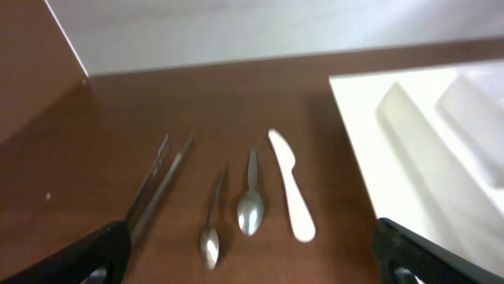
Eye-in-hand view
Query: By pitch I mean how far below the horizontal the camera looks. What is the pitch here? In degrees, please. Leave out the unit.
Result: 40
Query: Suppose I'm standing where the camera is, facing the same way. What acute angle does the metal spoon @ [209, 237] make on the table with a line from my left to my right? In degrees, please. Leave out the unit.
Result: 90
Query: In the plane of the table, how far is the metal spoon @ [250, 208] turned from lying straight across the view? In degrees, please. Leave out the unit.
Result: 82
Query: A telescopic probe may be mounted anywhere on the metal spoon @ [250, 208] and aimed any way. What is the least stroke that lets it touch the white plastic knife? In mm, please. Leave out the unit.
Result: 25
